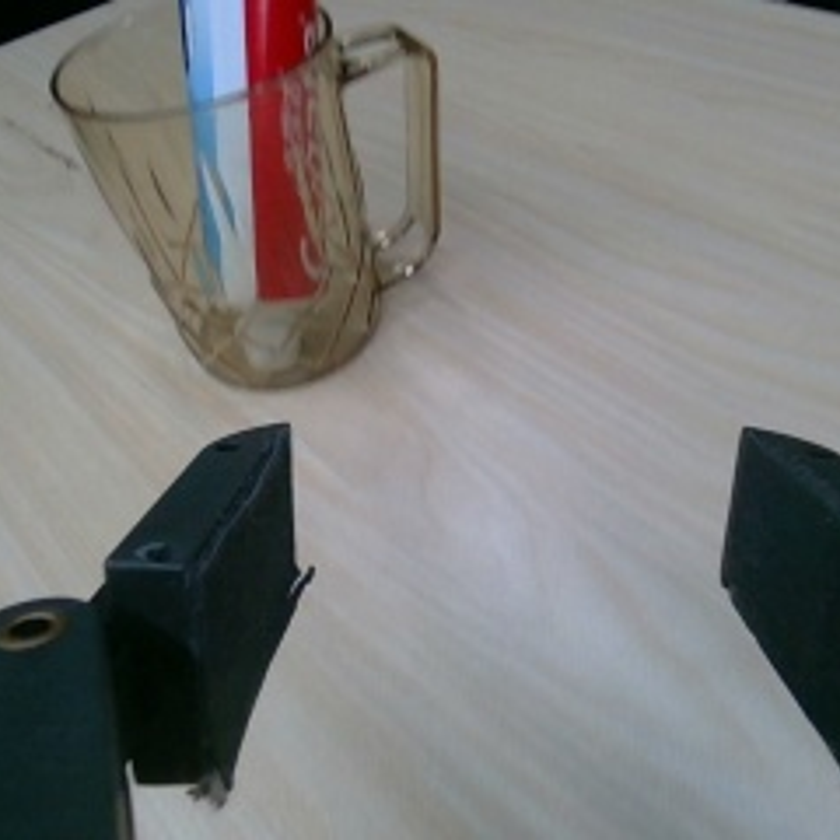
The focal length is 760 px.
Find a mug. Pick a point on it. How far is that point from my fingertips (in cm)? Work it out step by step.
Where the fingertips would meet: at (496, 464), depth ≈ 11.2 cm
Mug: at (222, 173), depth ≈ 20.7 cm
Forward = object depth - fingertip depth = 20.7 - 11.2 = 9.5 cm
Right of the fingertips ≈ -6.7 cm
Down from the fingertips ≈ -7.4 cm
Distance = √(forward² + right² + down²) = √(9.5² + (-6.7)² + (-7.4)²) = 13.8 cm
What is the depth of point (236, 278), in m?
0.231
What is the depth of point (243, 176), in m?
0.208
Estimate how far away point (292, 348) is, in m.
0.250
